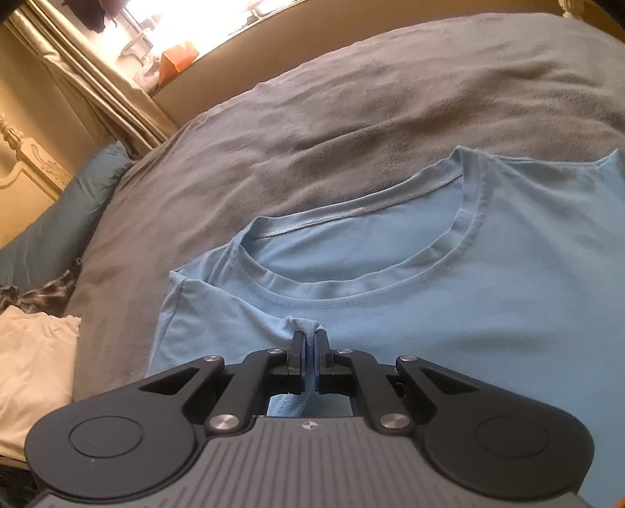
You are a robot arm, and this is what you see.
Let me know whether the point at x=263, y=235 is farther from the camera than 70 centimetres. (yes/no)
no
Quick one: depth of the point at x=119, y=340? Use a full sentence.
The point at x=119, y=340 appears at a camera distance of 30.2 centimetres.
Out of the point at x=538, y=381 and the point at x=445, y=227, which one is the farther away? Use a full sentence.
Of the pair the point at x=538, y=381 and the point at x=445, y=227, the one farther out is the point at x=445, y=227.
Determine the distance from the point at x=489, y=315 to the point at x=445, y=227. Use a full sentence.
The real-world distance between the point at x=489, y=315 and the point at x=445, y=227 is approximately 7.0 centimetres.
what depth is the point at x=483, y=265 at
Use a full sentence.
The camera sees the point at x=483, y=265 at a depth of 15.6 centimetres.
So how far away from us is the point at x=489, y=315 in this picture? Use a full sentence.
Looking through the camera, the point at x=489, y=315 is about 13.9 centimetres away.
